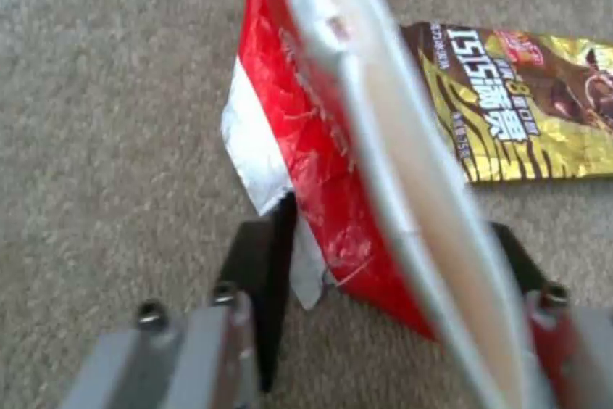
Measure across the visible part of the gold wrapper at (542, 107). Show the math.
Physical span: about 7.3 cm
Edge pixels: (542, 178), (544, 36)
Span in the image = sqrt((544 - 542)^2 + (178 - 36)^2) = 142 px
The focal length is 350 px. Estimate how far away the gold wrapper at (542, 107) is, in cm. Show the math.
Depth = focal length * physical span / span in the image = 350 * 7.3 / 142 = 18.0 cm
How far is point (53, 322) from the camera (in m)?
0.109
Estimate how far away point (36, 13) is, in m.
0.143
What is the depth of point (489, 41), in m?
0.191
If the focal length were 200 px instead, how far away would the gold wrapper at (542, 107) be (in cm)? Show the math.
Depth = focal length * physical span / span in the image = 200 * 7.3 / 142 = 10.3 cm
